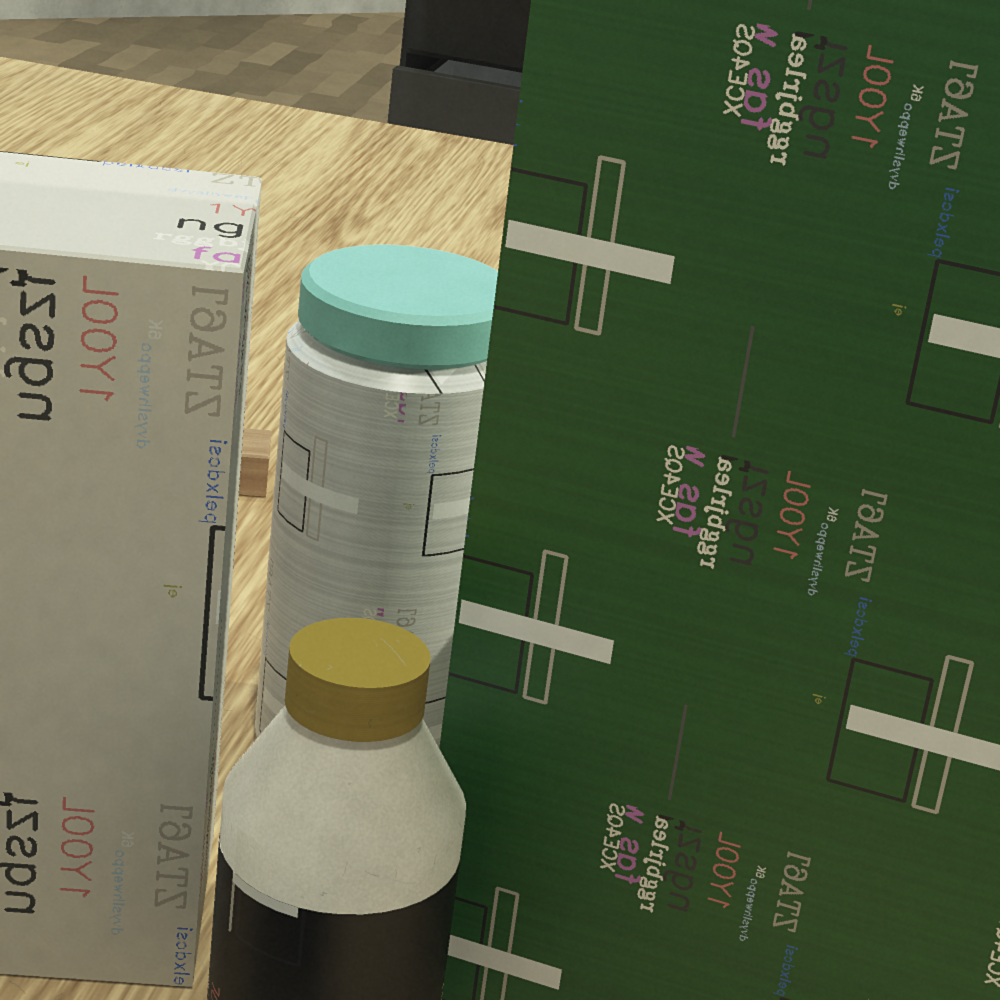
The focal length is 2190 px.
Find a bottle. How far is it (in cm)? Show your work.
Pixel: (340, 831)
Endpoints: (222, 804), (464, 822)
Size in the image = sqrt((464 - 222)^2 + (822 - 804)^2) = 243 px
Real size: about 5.2 cm
Depth = focal length * real size / size in the image = 2190 * 5.2 / 243 = 46.9 cm
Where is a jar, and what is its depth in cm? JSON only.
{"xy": [376, 452], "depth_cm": 57.9}
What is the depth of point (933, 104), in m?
0.417
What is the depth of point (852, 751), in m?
0.473
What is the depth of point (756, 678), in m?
0.475
